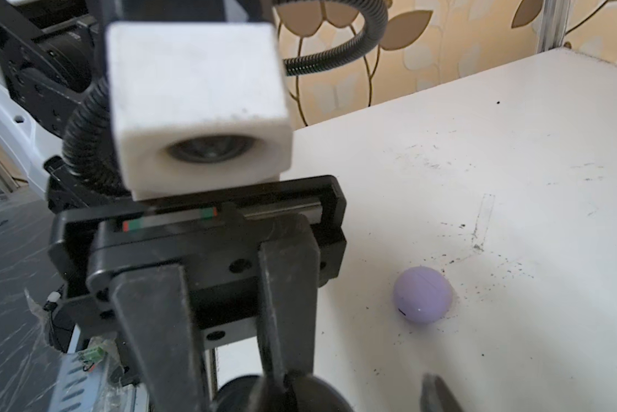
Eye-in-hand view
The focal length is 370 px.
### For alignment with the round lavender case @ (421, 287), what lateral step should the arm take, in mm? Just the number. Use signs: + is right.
70

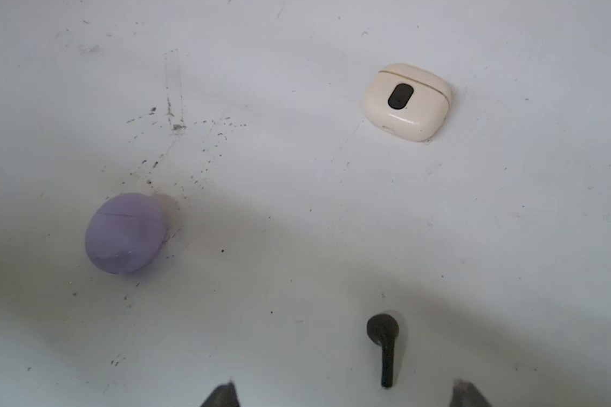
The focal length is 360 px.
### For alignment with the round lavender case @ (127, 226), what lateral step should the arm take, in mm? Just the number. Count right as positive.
-131

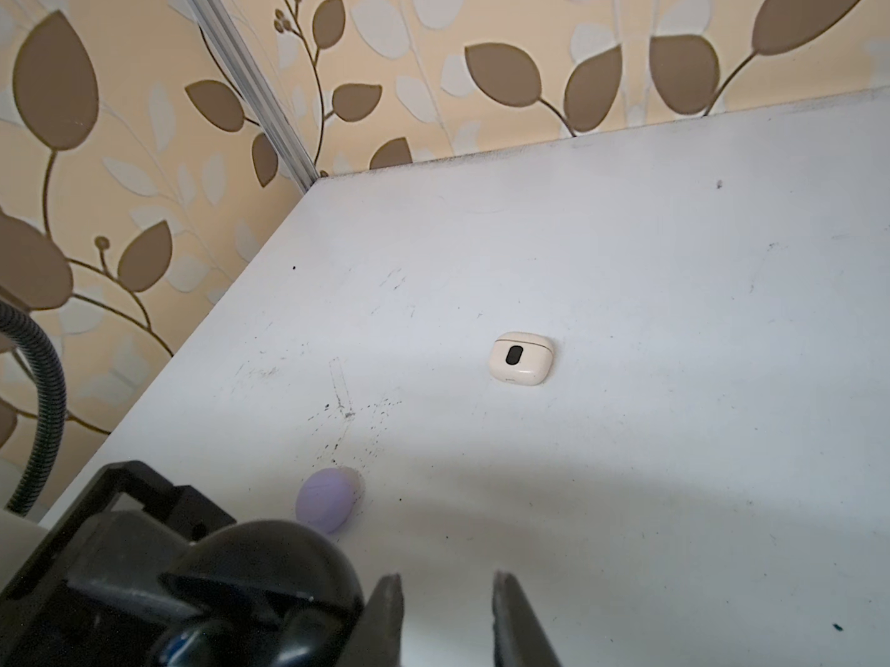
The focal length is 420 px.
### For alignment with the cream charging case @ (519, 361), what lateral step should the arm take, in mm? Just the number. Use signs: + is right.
66

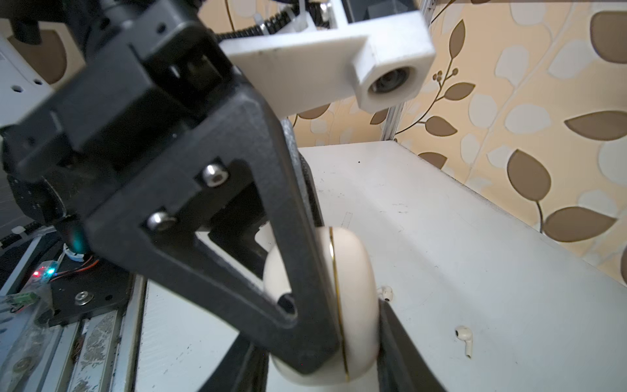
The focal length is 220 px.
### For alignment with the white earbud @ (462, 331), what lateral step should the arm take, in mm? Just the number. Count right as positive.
178

